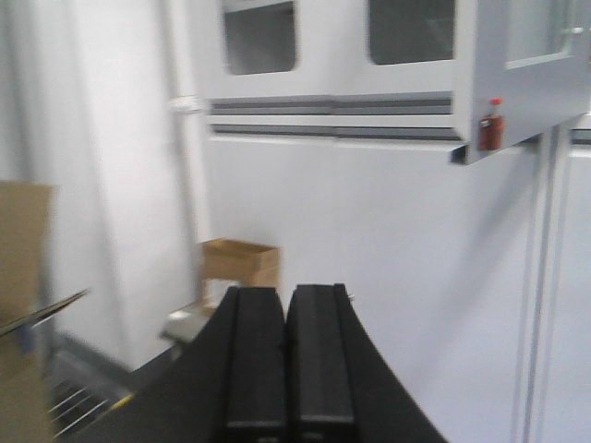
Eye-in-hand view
- estimated 3D distance, point 229,204 to point 110,73: 0.51 m
- point 396,188 depth from viewpoint: 1.00 m
- dist point 498,228 to point 283,281: 0.61 m
- point 501,137 z-depth: 0.53 m
- point 125,330/point 498,228 farther from lens: Point 125,330
- depth reading for point 229,204: 1.36 m
